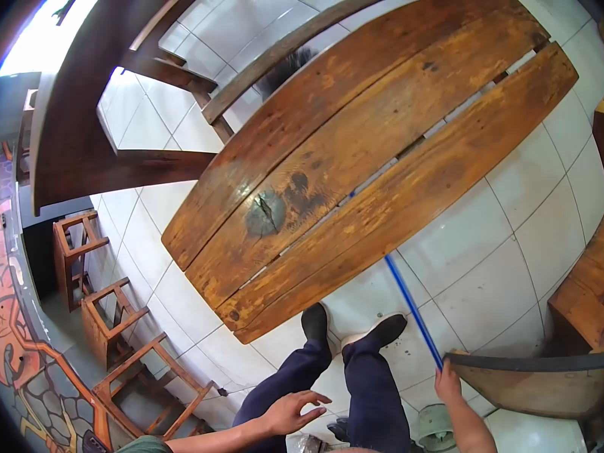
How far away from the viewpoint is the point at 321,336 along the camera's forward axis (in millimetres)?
812

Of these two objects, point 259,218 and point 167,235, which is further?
point 167,235

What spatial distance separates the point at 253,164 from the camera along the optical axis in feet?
1.19

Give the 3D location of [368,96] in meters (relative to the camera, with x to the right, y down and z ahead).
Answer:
(0.093, -0.191, 0.289)

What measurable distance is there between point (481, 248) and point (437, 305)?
268 mm

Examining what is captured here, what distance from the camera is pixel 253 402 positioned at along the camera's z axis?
467 millimetres

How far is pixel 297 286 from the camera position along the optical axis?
0.38 meters

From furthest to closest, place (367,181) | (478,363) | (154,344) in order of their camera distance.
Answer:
(154,344) > (478,363) > (367,181)

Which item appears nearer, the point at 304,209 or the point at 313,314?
the point at 304,209

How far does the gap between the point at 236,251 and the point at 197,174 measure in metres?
0.17

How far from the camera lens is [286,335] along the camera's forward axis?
88.4 centimetres

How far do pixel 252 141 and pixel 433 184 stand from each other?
11.21 inches

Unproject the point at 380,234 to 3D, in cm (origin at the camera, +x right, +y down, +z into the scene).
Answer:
(11.5, 1.2, 32.8)

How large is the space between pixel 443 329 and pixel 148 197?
2829 millimetres

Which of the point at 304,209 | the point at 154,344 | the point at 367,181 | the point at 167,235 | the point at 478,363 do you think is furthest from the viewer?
the point at 154,344

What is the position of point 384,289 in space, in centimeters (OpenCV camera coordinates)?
(29.8, 22.9, 78.0)

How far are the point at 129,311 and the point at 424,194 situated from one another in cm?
162.8

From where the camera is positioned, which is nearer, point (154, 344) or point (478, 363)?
point (478, 363)

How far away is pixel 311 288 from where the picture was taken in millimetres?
377

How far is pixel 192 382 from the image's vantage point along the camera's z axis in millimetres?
1140

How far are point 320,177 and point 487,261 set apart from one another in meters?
0.74

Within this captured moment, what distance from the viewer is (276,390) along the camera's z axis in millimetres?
535

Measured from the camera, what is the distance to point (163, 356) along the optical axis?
1.13m
